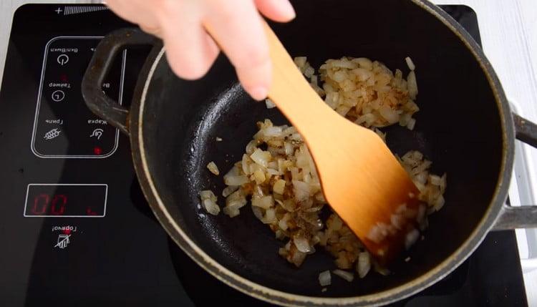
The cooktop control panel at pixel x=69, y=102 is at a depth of 58.8 centimeters.
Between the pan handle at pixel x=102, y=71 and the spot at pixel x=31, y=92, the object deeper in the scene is the spot at pixel x=31, y=92.
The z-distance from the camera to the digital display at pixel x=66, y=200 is 55.8 centimeters.
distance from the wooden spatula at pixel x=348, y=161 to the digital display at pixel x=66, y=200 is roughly 20.2 centimeters
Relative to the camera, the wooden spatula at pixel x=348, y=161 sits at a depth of 52.6 centimeters.
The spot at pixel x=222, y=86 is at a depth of 62.2 centimeters.
